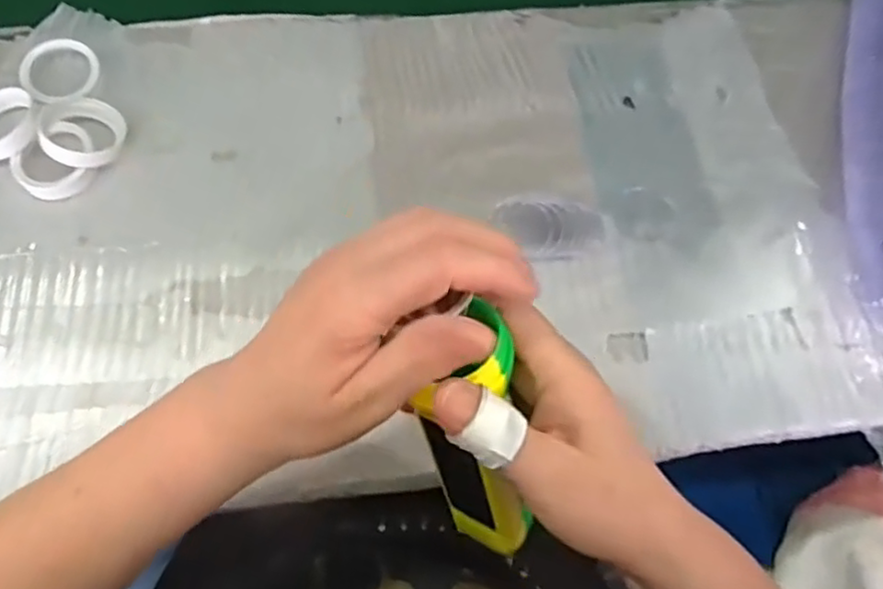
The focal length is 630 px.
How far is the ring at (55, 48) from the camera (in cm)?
44.5
